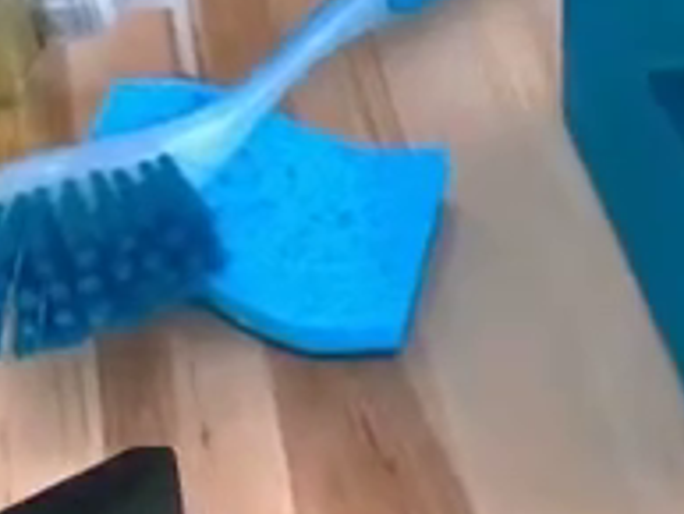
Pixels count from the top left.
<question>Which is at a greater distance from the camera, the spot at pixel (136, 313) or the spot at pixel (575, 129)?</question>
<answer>The spot at pixel (575, 129).</answer>
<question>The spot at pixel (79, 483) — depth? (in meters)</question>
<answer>0.099m.</answer>
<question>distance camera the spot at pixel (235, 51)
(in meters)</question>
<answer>0.391m.</answer>
